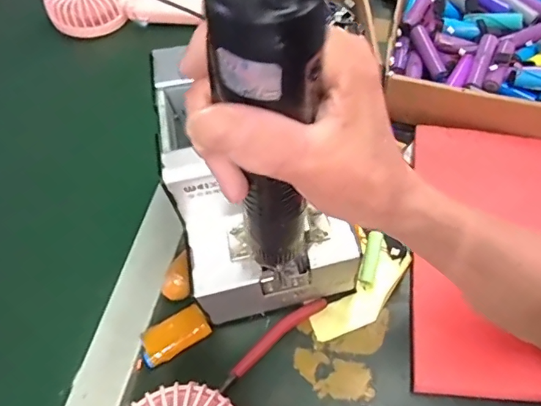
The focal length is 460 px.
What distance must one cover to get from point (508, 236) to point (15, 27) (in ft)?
1.997

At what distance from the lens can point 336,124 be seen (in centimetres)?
18.8

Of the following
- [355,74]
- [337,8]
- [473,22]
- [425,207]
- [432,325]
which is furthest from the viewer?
[337,8]

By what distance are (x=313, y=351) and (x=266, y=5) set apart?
0.319 meters

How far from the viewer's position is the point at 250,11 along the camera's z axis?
0.457 ft

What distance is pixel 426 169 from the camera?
0.466 metres

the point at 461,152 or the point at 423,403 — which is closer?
the point at 423,403

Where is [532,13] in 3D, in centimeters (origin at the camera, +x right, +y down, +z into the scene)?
(30.4, -22.1, 48.3)

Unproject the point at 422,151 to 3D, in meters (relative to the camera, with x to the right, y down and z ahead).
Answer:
(0.159, -0.054, 0.463)

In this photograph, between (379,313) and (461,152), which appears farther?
(461,152)

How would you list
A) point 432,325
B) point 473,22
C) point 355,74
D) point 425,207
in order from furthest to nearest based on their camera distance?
1. point 473,22
2. point 432,325
3. point 425,207
4. point 355,74

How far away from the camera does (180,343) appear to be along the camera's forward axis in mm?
398

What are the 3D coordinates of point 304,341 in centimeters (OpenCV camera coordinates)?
(3.1, 11.7, 40.2)

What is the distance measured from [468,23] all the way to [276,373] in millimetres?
413

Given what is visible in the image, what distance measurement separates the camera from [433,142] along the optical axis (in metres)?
0.459

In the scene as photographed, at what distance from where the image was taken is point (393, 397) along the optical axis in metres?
0.374

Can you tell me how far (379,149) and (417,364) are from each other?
24.0cm

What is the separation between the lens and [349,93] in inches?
7.50

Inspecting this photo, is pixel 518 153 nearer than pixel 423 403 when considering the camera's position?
No

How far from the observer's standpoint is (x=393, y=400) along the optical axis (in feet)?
1.222

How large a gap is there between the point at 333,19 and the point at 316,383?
409 mm

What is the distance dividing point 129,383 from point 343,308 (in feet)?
0.581

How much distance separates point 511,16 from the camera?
1.584ft
